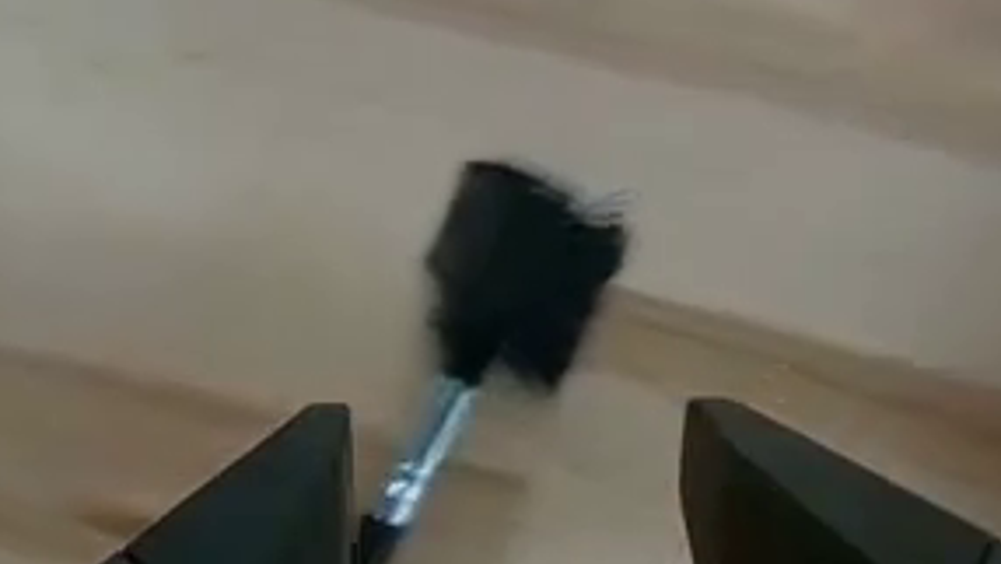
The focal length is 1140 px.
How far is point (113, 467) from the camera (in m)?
0.155
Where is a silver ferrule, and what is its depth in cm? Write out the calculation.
Location: (453, 394)
Edge pixels: (394, 523), (460, 383)
Span in the image = √((460 - 394)² + (523 - 383)²) = 155 px
Actual span ≈ 2.1 cm
Depth = focal length · actual span / span in the image = 1140 · 2.1 / 155 = 15.4 cm
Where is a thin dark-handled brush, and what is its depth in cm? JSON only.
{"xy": [530, 246], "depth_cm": 15.5}
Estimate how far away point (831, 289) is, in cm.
16.8
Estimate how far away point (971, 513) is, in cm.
17.2
